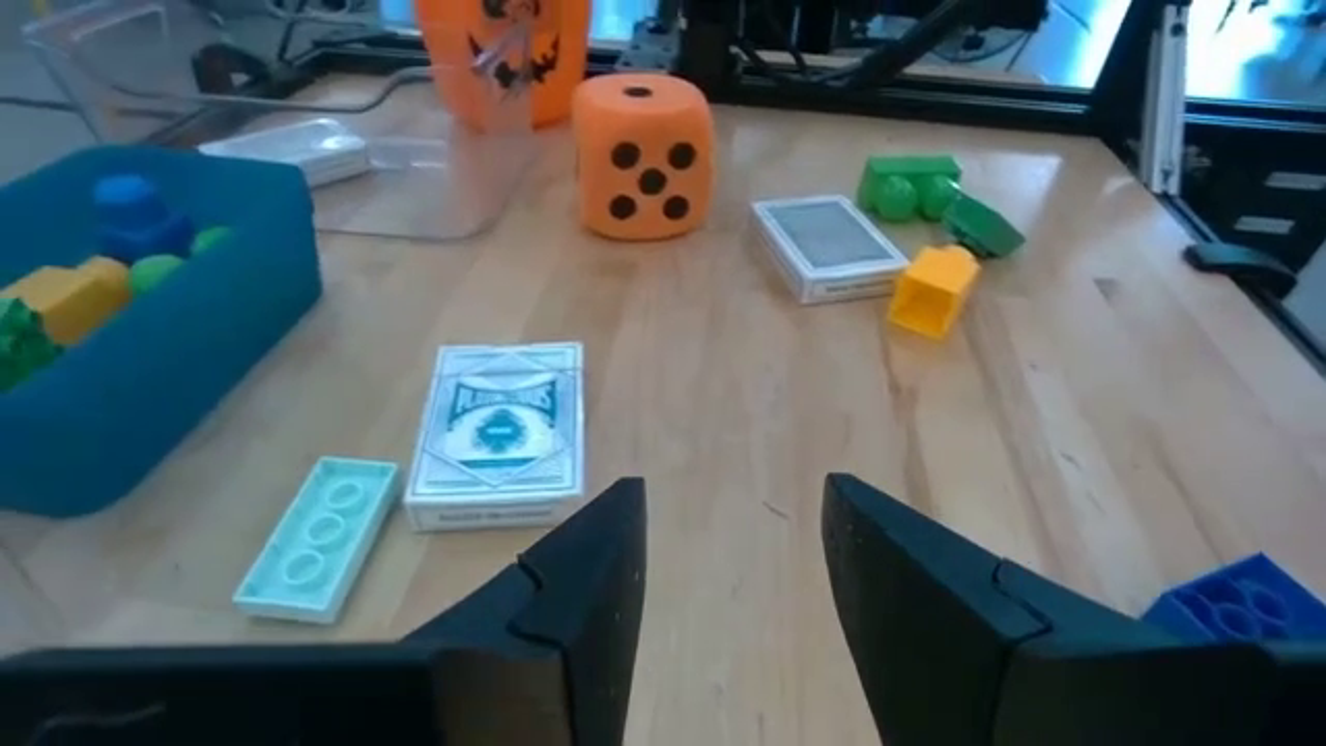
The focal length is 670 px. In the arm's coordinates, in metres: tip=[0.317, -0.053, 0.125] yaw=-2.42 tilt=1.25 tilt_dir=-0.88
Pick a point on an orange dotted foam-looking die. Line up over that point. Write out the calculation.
Orange dotted foam-looking die: at (645, 158)
Spot straight below the gripper: below the image
Offset right in the image ≈ -0.020 m
Offset up in the image ≈ 0.306 m
Image right, in the arm's axes = (cos(yaw), sin(yaw)) = (cos(-2.42), sin(-2.42)) = (-0.751, -0.661)
Image up, in the arm's axes = (-sin(yaw), cos(yaw)) = (0.661, -0.751)
Move = offset right × image right + offset up × image up = -0.020 × (-0.751, -0.661) + 0.306 × (0.661, -0.751) = (0.217, -0.217) m
New position = tip + move = (0.317, -0.053) + (0.217, -0.217) = (0.534, -0.270) m
Length of the move = √(0.217² + (-0.217)²) = 0.307 m
Lined up to begin with (within 0.02 m)? 0.307 ≥ 0.02, so no
